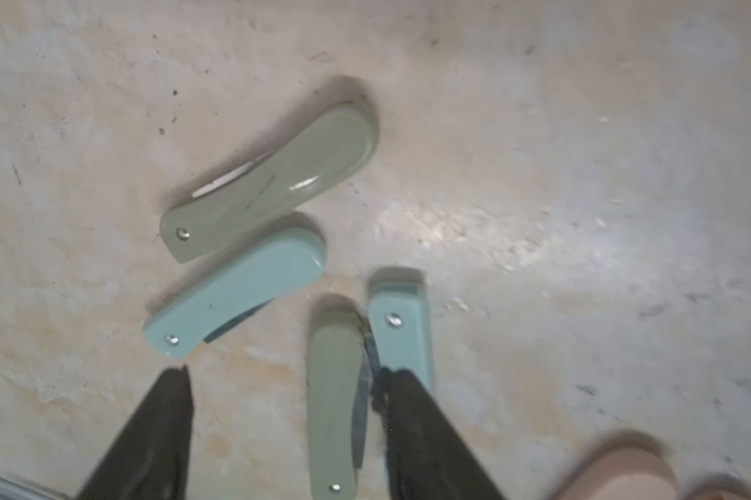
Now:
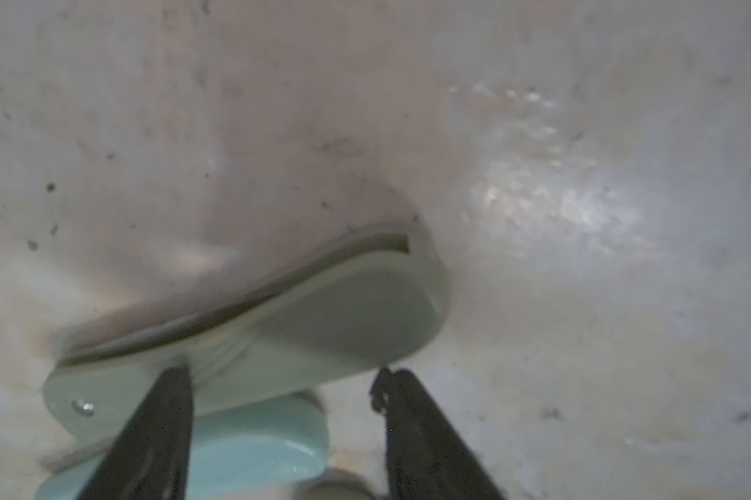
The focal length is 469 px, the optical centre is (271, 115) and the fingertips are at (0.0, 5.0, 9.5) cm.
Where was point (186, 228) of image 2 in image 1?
[244, 112]
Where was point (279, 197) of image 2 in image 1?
[292, 89]
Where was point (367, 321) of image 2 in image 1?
[339, 156]
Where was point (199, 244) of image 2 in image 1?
[251, 122]
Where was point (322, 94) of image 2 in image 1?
[311, 28]
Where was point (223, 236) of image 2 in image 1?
[263, 116]
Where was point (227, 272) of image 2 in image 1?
[265, 139]
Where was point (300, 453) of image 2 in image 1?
[309, 258]
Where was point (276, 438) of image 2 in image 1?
[293, 244]
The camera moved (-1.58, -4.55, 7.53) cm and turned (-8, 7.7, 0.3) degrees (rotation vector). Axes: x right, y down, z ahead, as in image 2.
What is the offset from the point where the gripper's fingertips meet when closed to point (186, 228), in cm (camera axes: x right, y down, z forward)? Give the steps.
Match in image 1: (244, 112)
Lens distortion: small
Corrected for the turn = (244, 112) rotated by (8, -7.7, -0.3) degrees = (179, 46)
Disparity in y = 46 - 228 = -182 px
Pixels from centre = 46 - 115 = -69 px
Depth = (focal length · move down - pixels from centre · move ahead) / disparity = (469 · (-4.55) - (-69) · 7.53) / (-182) = (-2133.95 - (-519.57)) / (-182) = -1614.38 / (-182) = 8.9 cm
Right of the camera = (x - centre x) · depth / focal length = (186 - 271) · 8.9 / 469 = -1.6 cm
Down from the camera = (y - centre y) · depth / focal length = (228 - 115) · 8.9 / 469 = 2.1 cm
From the fingertips = (right, down, depth) - fingertips = (-1.6, 2.1, 8.9) - (0.0, 5.0, 9.5) = (-1.6, -2.9, -0.6) cm
Between the fingers? no
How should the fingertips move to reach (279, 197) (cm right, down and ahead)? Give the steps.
Match in image 1: (292, 89)
Lens distortion: small
Corrected for the turn = (292, 89) rotated by (8, -7.7, -0.3) degrees = (228, 22)
Disparity in y = 22 - 197 = -175 px
Pixels from centre = 22 - 115 = -93 px
Depth = (focal length · move down - pixels from centre · move ahead) / disparity = (469 · (-4.55) - (-93) · 7.53) / (-175) = (-2133.95 - (-700.29)) / (-175) = -1433.66 / (-175) = 8.2 cm
Right of the camera = (x - centre x) · depth / focal length = (279 - 271) · 8.2 / 469 = 0.1 cm
Down from the camera = (y - centre y) · depth / focal length = (197 - 115) · 8.2 / 469 = 1.4 cm
From the fingertips = (right, down, depth) - fingertips = (0.1, 1.4, 8.2) - (0.0, 5.0, 9.5) = (0.1, -3.6, -1.3) cm
Between the fingers? no
